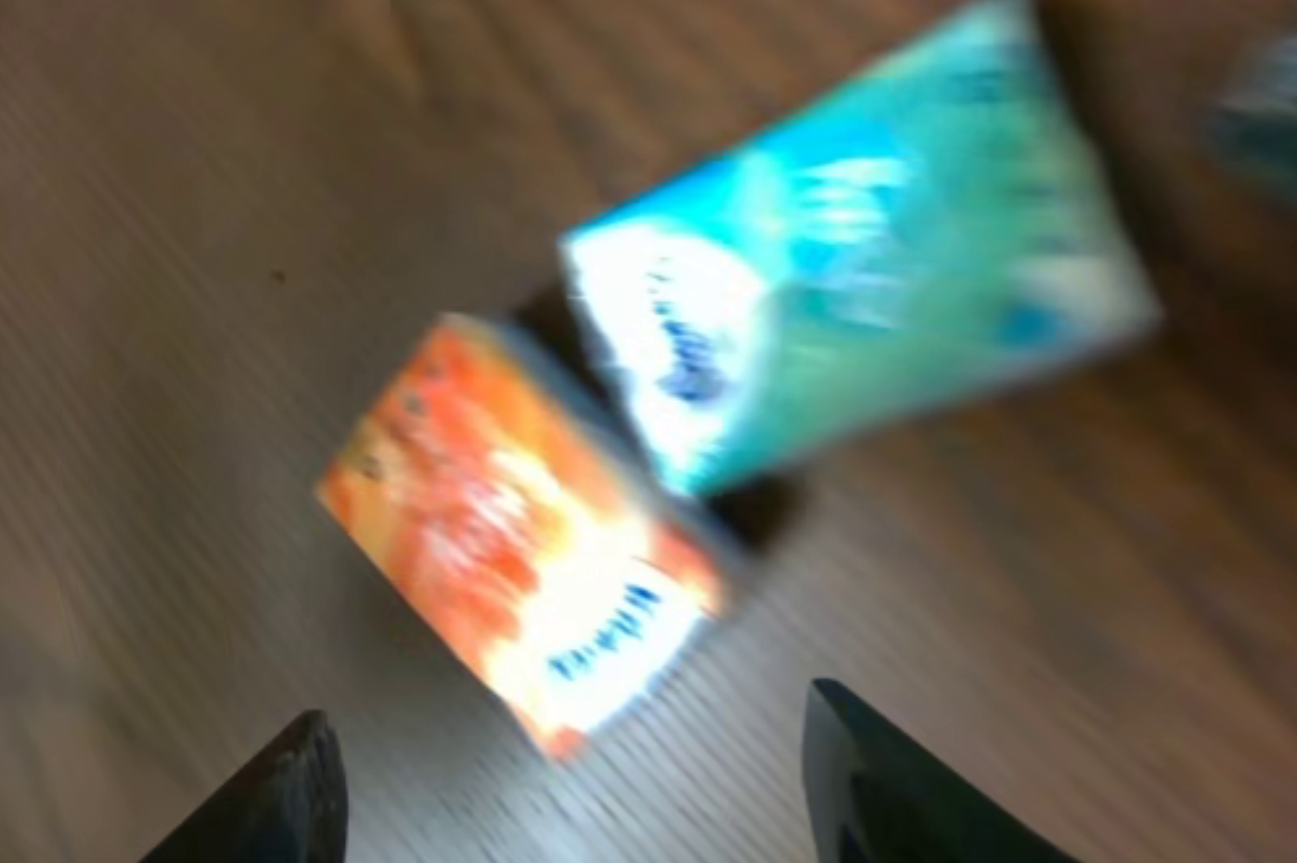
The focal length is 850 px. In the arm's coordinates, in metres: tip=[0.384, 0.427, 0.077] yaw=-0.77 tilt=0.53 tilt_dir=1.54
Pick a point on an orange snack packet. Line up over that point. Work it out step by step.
Orange snack packet: at (536, 552)
Where the gripper would land: (660, 655)
Error right in the image ≈ -0.023 m
Error up in the image ≈ 0.017 m
Image right, in the arm's axes = (cos(yaw), sin(yaw)) = (cos(-0.77), sin(-0.77)) = (0.718, -0.696)
Image up, in the arm's axes = (-sin(yaw), cos(yaw)) = (0.696, 0.718)
Move = error right × image right + error up × image up = -0.023 × (0.718, -0.696) + 0.017 × (0.696, 0.718) = (-0.005, 0.028) m
Goal = tip + move = (0.384, 0.427) + (-0.005, 0.028) = (0.379, 0.455) m
Distance to move = √((-0.005)² + 0.028²) = 0.028 m
Lined up before moving (within 0.02 m)? 0.028 ≥ 0.02, so no
